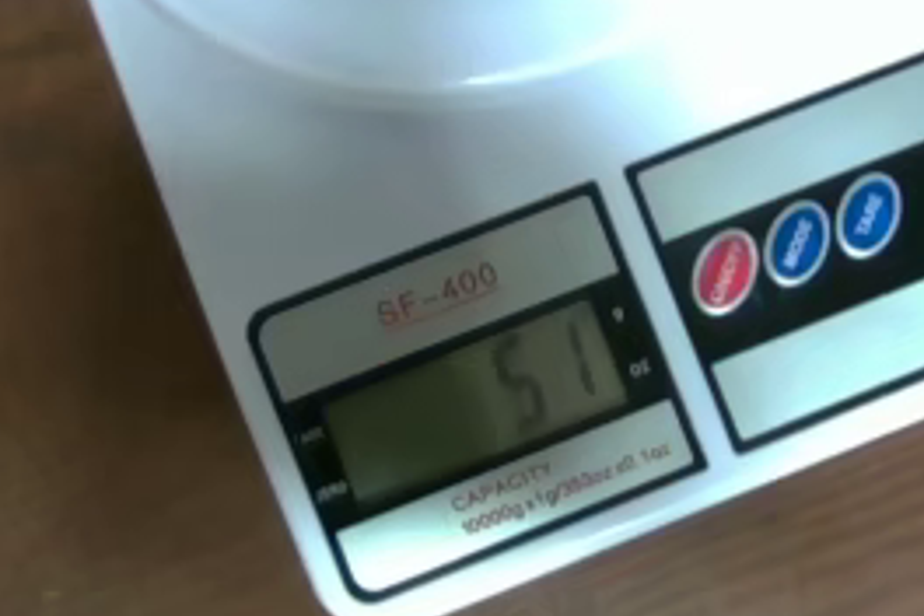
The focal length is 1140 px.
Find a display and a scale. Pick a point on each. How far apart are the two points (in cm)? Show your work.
Display: at (523, 383), depth ~ 20.4 cm
Scale: at (617, 211), depth ~ 20.7 cm
Difference in the image plane ~ 3.6 cm
Depth difference = 20.7 - 20.4 = 0.3 cm
Total distance = sqrt(difference in the image plane**2 + depth difference**2) = sqrt(3.6**2 + 0.3**2) = 3.6 cm
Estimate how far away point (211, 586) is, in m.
0.214
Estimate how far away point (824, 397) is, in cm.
20.9
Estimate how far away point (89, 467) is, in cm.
21.7
